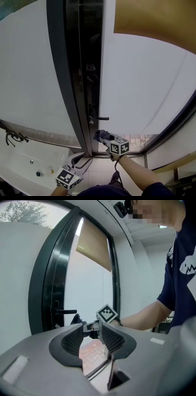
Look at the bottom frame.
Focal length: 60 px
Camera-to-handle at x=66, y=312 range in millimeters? 277 mm
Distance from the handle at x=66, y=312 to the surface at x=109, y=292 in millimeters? 619 mm
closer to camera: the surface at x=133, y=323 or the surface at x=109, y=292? the surface at x=133, y=323
